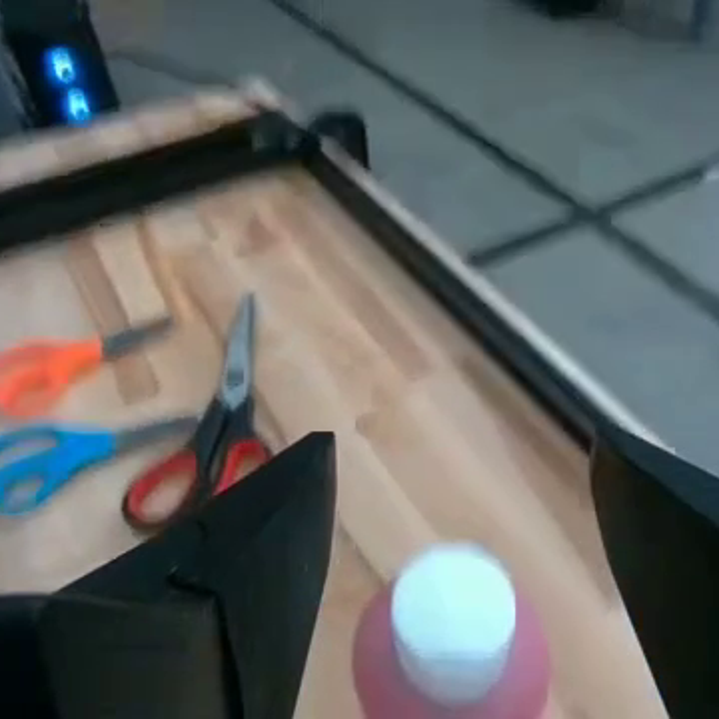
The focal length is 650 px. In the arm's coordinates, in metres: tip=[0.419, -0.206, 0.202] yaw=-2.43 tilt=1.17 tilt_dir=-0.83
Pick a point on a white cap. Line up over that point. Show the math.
White cap: pixel (452, 590)
Where the gripper would land: (478, 600)
Offset right in the picture ~ -0.005 m
Offset up in the picture ~ 0.003 m
Picture right, in the arm's axes = (cos(yaw), sin(yaw)) = (cos(-2.43), sin(-2.43)) = (-0.757, -0.653)
Picture up, in the arm's axes = (-sin(yaw), cos(yaw)) = (0.653, -0.757)
Move = offset right * picture right + offset up * picture up = -0.005 * (-0.757, -0.653) + 0.003 * (0.653, -0.757) = (0.006, 0.001) m
Target = tip + move = (0.419, -0.206) + (0.006, 0.001) = (0.425, -0.205) m
Length of the move = sqrt(0.006**2 + 0.001**2) = 0.006 m
Already lined up (within 0.02 m)? 0.006 < 0.02, so yes
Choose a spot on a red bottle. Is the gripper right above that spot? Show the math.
Red bottle: pixel (448, 640)
Where the gripper would land: (478, 600)
Offset right in the picture ~ -0.007 m
Offset up in the picture ~ -0.008 m
Picture right, in the arm's axes = (cos(yaw), sin(yaw)) = (cos(-2.43), sin(-2.43)) = (-0.757, -0.653)
Picture up, in the arm's axes = (-sin(yaw), cos(yaw)) = (0.653, -0.757)
Move = offset right * picture right + offset up * picture up = -0.007 * (-0.757, -0.653) + (-0.008) * (0.653, -0.757) = (0.000, 0.011) m
Target = tip + move = (0.419, -0.206) + (0.000, 0.011) = (0.419, -0.195) m
Length of the move = sqrt(0.000**2 + 0.011**2) = 0.011 m
Lined up (within 0.02 m)? 0.011 < 0.02, so yes
